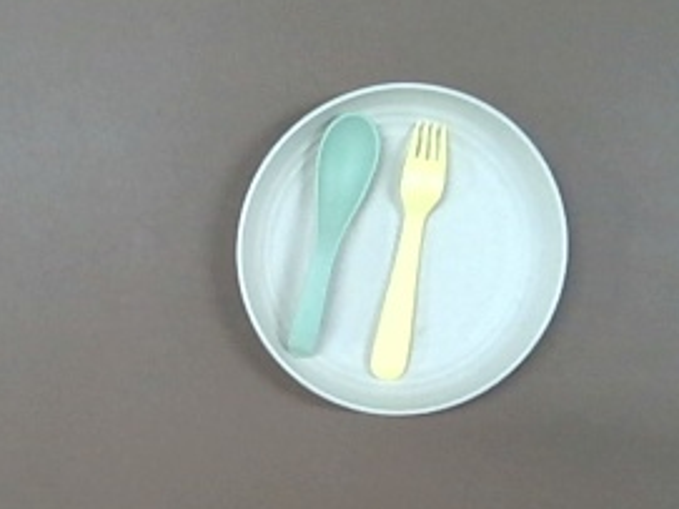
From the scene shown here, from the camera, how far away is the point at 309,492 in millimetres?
625

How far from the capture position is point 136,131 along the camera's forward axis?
619mm

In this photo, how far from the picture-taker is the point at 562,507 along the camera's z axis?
637mm

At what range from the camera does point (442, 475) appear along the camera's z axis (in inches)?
24.87

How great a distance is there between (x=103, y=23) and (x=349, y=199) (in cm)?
18.8

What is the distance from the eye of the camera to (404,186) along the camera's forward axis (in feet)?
2.016

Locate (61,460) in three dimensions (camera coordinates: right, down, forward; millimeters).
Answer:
(-183, 134, 613)

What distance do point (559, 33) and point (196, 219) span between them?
250 millimetres

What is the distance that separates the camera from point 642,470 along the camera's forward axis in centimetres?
64.1

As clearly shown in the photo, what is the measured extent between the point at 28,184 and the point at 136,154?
0.071 m

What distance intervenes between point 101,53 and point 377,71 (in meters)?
0.172

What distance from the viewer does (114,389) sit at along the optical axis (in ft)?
2.021

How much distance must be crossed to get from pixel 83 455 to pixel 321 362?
0.167 m

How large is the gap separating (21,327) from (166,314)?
3.74 inches

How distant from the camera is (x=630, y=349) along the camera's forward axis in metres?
0.641

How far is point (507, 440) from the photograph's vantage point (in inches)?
25.00

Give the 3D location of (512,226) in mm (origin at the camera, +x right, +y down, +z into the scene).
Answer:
(105, -15, 629)

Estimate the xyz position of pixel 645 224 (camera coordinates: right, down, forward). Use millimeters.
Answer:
(189, -16, 642)
